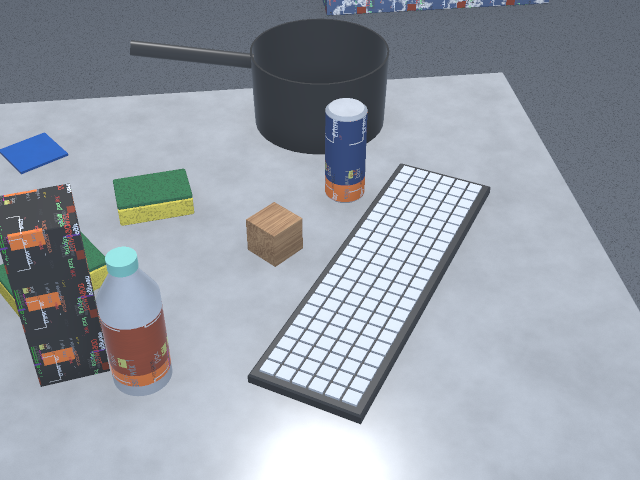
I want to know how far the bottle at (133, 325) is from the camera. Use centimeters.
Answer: 86.7 centimetres.
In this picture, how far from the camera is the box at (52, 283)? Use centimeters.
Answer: 86.2 centimetres.
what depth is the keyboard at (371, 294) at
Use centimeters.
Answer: 102.6 centimetres.
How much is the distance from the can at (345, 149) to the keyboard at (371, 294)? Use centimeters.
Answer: 20.6 centimetres.
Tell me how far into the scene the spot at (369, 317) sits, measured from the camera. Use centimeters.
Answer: 100.0 centimetres.
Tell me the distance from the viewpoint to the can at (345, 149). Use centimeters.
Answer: 112.9 centimetres.
